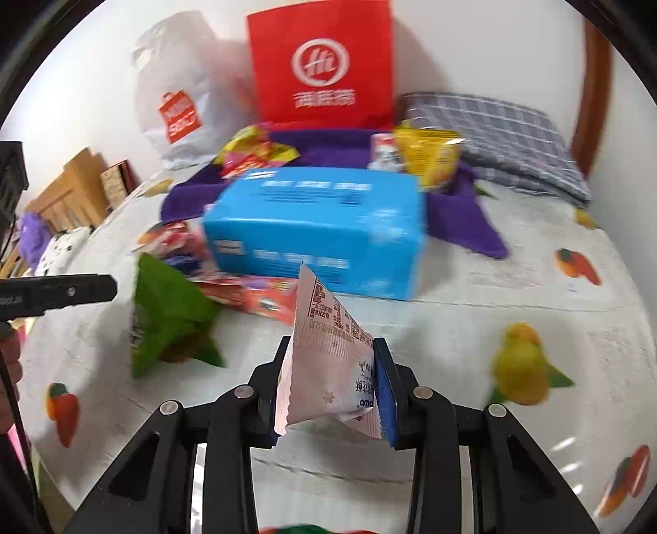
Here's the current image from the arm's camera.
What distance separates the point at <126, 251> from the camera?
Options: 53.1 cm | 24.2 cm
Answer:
24.2 cm
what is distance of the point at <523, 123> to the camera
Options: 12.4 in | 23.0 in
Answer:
12.4 in
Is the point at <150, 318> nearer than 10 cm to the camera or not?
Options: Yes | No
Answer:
No
